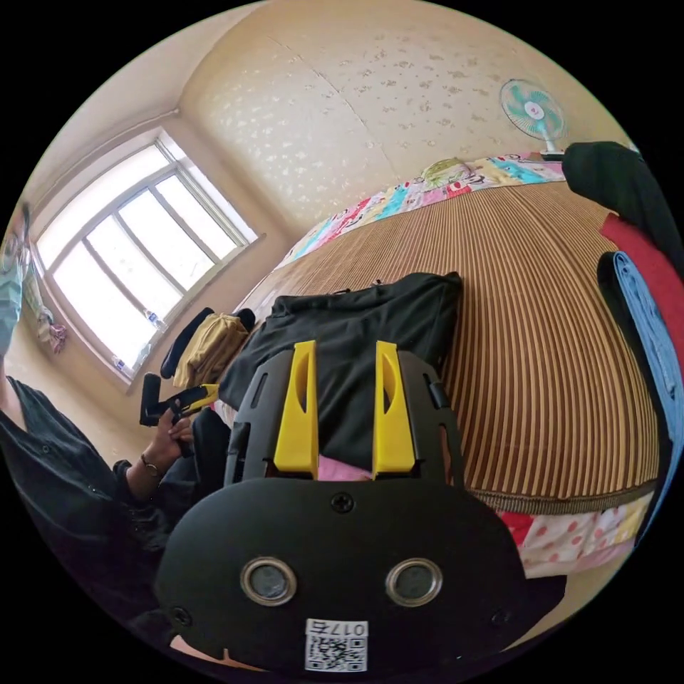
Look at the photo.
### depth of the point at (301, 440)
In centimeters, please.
Estimated at 6.6 cm.

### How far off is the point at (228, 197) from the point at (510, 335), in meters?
approx 2.487 m

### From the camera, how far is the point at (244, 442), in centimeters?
Roughly 6.5 cm.

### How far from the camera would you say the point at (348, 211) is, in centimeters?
Maybe 135.6 cm.

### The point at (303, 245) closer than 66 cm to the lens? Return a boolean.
false

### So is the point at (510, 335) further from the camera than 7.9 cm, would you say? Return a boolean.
true

